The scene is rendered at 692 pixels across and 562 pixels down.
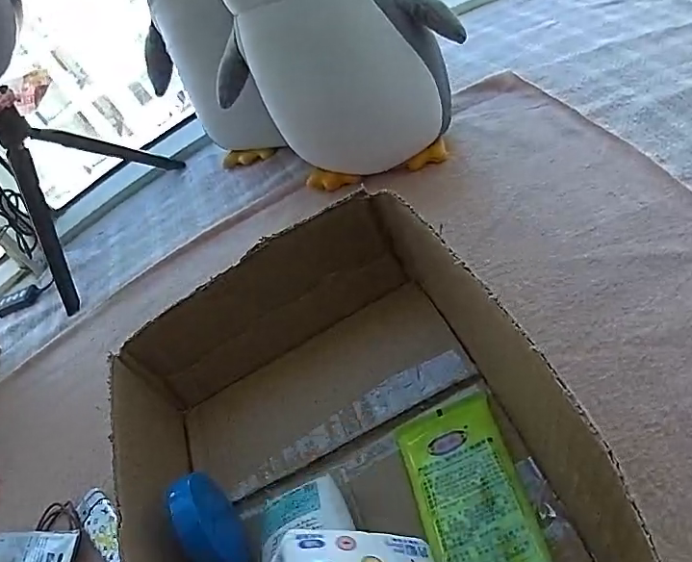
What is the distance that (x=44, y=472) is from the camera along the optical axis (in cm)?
36.3

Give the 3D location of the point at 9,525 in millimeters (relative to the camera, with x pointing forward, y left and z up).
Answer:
(342, 238, -160)

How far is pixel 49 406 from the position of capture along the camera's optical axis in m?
0.415

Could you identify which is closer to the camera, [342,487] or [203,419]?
[342,487]

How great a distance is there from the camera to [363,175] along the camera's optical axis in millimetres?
426

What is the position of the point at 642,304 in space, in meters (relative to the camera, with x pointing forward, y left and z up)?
(0.265, -0.144, -0.003)

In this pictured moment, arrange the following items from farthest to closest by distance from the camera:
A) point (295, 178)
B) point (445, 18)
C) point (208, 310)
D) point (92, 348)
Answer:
1. point (295, 178)
2. point (92, 348)
3. point (445, 18)
4. point (208, 310)

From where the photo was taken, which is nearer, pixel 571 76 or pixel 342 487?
pixel 342 487

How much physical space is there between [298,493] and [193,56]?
1.251 ft

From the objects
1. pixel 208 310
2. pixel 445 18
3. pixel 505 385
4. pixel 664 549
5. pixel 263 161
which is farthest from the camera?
pixel 263 161

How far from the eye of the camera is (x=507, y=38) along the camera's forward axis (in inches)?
20.94

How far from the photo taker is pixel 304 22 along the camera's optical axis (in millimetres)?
344

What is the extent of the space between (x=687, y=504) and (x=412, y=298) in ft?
0.575

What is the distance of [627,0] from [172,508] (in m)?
0.612

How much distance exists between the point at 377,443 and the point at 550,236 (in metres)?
0.153

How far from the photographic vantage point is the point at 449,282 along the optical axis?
0.264 metres

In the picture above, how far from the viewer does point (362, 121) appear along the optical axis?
1.254 feet

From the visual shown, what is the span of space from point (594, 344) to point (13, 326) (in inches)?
21.37

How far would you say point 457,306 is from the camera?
0.269m

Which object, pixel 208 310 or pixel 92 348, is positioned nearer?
pixel 208 310

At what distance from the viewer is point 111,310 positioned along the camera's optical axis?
0.464 meters

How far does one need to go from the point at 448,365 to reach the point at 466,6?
500 millimetres

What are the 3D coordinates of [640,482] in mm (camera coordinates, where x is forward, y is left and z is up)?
(207, -119, -72)
